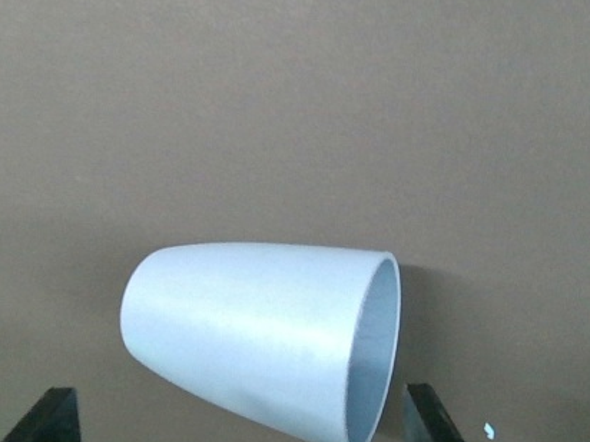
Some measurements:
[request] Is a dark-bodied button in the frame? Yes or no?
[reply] No.
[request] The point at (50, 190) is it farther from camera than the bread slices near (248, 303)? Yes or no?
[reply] Not in view.
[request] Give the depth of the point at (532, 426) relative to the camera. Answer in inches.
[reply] 9
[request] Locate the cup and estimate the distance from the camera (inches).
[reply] (261, 342), 8 inches
